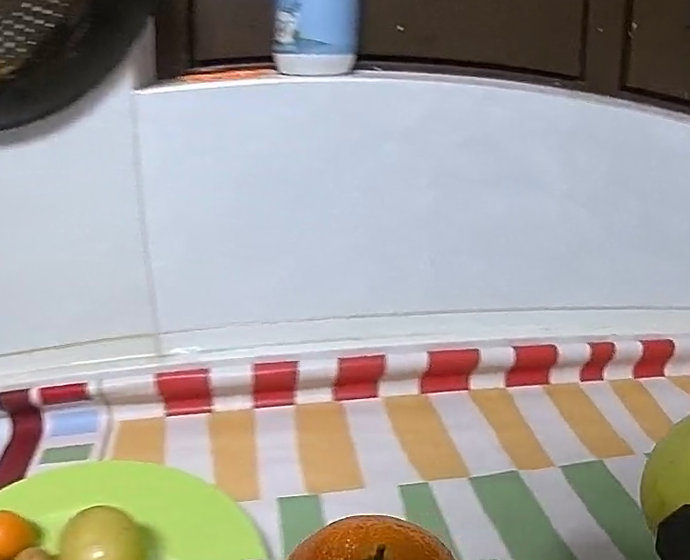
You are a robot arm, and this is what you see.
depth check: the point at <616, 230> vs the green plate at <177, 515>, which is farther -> The point at <616, 230> is further away.
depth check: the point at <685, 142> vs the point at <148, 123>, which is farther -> The point at <685, 142> is further away.
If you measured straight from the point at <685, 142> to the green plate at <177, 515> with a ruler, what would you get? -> That's roughly 50.3 cm.
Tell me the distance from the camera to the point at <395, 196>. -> 43.5 cm or so.
